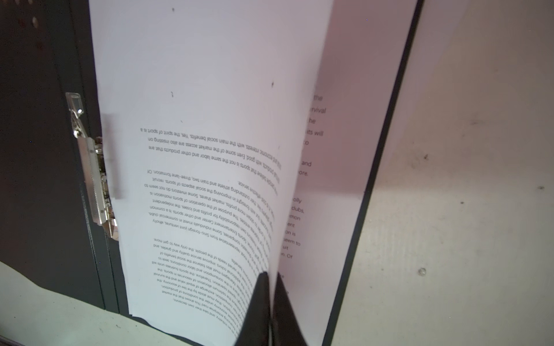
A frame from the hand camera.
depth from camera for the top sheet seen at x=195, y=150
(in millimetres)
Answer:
149 millimetres
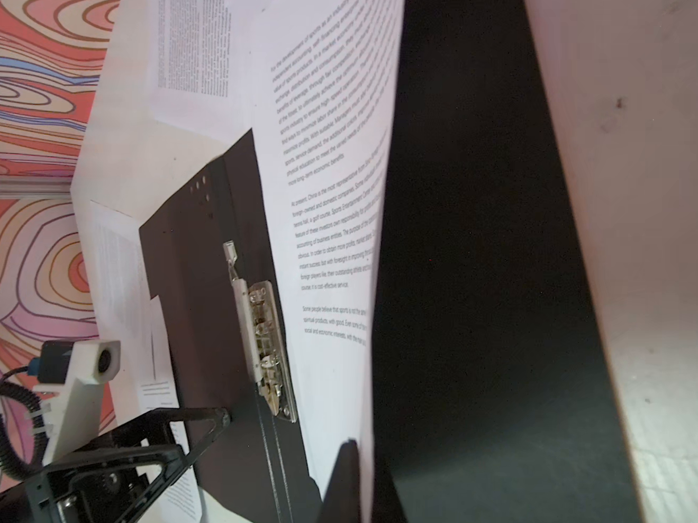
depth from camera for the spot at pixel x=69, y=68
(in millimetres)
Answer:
549 millimetres
